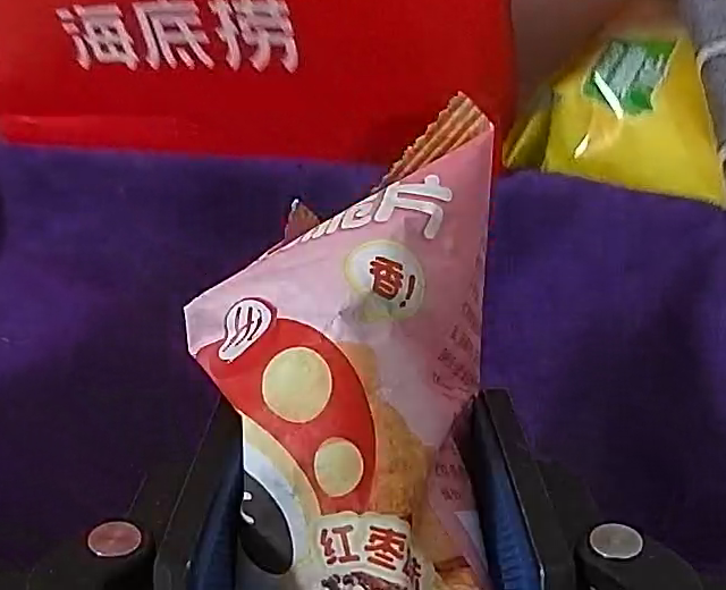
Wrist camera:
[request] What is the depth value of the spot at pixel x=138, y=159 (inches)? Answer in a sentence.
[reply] The distance between the lens and the spot at pixel x=138, y=159 is 10.5 inches.
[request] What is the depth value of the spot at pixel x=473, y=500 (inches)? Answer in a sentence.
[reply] The distance between the lens and the spot at pixel x=473, y=500 is 3.9 inches.
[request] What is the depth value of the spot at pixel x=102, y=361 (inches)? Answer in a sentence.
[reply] The distance between the lens and the spot at pixel x=102, y=361 is 9.7 inches.
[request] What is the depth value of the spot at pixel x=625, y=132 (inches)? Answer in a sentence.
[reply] The distance between the lens and the spot at pixel x=625, y=132 is 9.1 inches.
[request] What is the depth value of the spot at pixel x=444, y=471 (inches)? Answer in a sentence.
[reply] The distance between the lens and the spot at pixel x=444, y=471 is 3.8 inches.
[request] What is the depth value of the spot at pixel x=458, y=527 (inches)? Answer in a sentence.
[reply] The distance between the lens and the spot at pixel x=458, y=527 is 3.7 inches.
